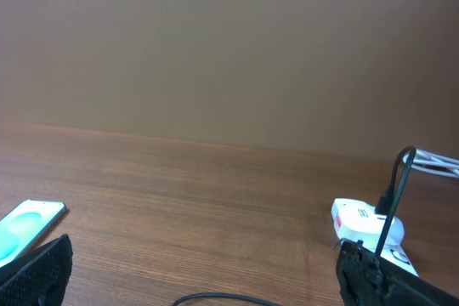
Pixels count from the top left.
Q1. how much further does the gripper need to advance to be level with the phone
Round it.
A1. 19 cm

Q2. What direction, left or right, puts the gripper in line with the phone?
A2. left

